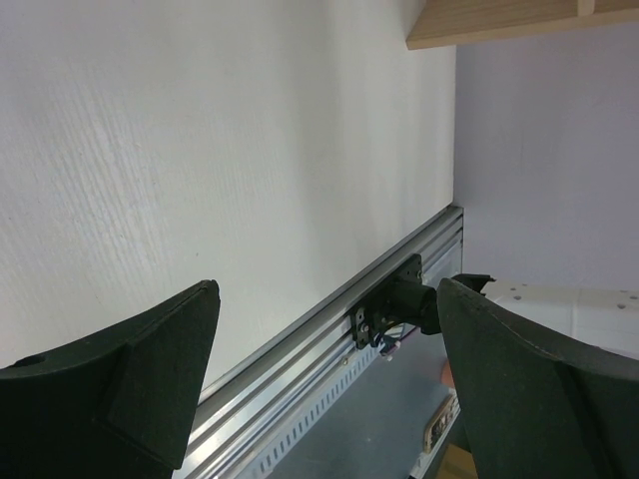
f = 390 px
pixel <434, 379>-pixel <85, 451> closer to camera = Pixel <85, 451>
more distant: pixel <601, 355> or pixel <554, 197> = Pixel <554, 197>
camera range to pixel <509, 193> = 74.3 centimetres
